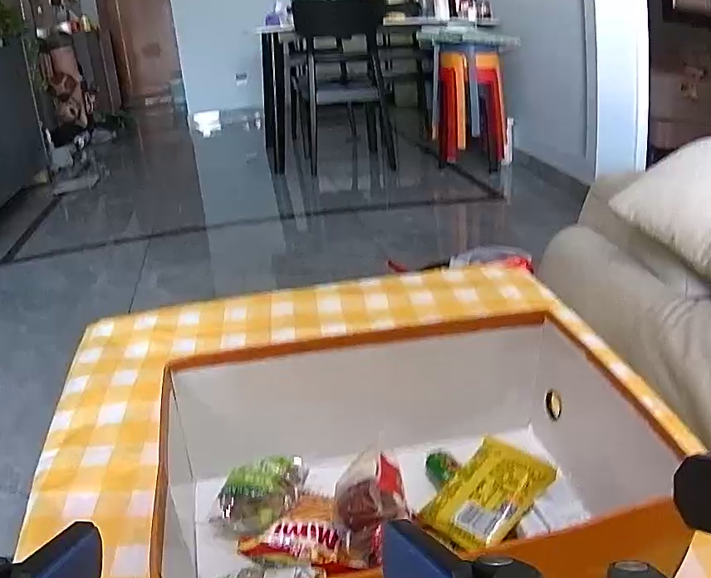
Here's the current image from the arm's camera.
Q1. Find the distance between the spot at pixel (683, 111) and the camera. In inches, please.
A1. Maybe 120.0 in.

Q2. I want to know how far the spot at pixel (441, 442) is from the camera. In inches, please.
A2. That's 19.5 in.

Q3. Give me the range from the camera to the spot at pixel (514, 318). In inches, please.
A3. About 18.4 in from the camera.

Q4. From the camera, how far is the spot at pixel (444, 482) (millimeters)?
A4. Estimated at 433 mm.

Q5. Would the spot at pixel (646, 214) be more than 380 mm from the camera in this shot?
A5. yep

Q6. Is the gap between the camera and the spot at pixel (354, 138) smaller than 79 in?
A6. nope

